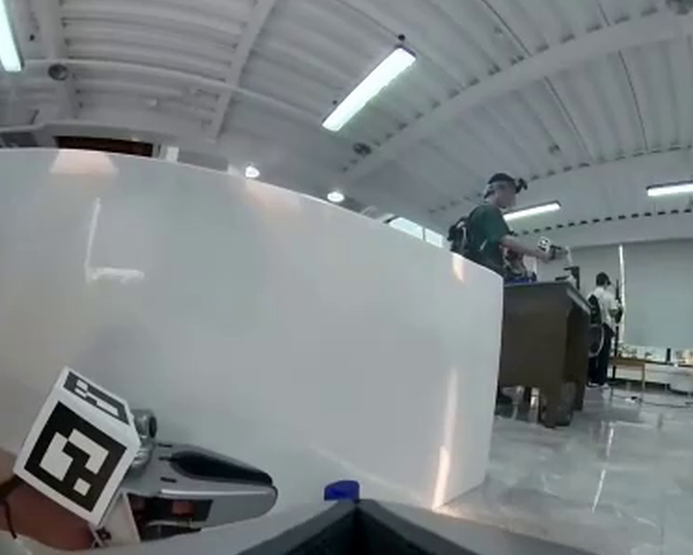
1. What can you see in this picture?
A large glossy white panel, a cube with black-and-white markers, a hand-held gripper, two people, a dark desk and ceiling lights.
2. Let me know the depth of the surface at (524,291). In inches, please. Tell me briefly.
Roughly 55.7 inches from the viewpoint.
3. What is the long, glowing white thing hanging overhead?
A ceiling light
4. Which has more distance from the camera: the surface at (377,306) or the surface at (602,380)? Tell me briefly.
It's the surface at (602,380).
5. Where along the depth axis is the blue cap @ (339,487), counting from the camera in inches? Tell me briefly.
Looks like 11.3 inches.
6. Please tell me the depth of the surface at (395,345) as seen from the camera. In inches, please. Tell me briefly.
The depth is 18.2 inches.
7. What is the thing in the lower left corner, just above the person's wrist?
A cube with black-and-white square markers
